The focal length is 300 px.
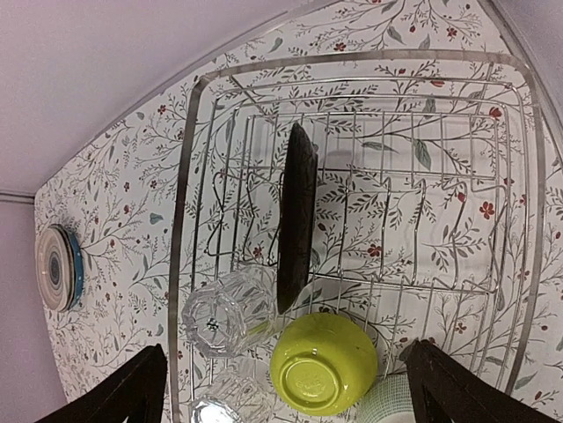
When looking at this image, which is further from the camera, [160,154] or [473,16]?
[160,154]

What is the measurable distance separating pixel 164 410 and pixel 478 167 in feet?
1.915

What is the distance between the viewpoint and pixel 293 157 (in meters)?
0.195

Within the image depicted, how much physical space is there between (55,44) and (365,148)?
0.448 meters

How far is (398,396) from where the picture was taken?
8.84 inches

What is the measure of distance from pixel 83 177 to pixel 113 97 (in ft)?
0.660

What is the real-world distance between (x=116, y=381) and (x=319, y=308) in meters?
0.277

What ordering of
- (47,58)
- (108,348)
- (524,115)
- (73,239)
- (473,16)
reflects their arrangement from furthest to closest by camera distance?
1. (73,239)
2. (108,348)
3. (47,58)
4. (473,16)
5. (524,115)

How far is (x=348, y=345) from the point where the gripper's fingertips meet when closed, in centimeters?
17.8

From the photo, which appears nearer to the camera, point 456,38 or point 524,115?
point 524,115

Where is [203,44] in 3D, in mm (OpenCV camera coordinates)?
(-123, -257, 407)

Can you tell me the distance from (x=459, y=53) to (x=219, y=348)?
0.397 meters

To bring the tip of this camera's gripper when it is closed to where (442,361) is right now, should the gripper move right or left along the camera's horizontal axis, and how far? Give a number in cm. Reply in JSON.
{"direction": "right", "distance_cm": 4.6}

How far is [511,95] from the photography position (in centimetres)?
24.6

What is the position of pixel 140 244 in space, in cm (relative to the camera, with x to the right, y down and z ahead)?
(-23.1, 5.6, 44.7)

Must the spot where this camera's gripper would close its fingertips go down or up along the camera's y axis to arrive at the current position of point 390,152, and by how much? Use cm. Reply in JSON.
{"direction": "up", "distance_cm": 11.4}

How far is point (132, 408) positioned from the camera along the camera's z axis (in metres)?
0.069

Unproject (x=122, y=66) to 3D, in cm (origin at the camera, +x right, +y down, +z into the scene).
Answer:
(-25.7, -23.0, 39.6)

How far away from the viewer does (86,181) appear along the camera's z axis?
53.7cm

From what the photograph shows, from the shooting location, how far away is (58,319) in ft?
1.915

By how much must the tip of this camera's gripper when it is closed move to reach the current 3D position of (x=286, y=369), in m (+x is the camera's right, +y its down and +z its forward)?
(0.002, 0.095, 0.158)

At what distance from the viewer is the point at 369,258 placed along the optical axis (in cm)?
30.4

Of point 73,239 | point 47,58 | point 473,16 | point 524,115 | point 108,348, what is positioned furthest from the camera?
point 73,239

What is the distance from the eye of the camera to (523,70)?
0.238m

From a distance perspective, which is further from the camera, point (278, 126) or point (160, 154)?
point (160, 154)

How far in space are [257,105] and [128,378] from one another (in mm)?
356

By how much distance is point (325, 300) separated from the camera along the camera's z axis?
32.0 cm
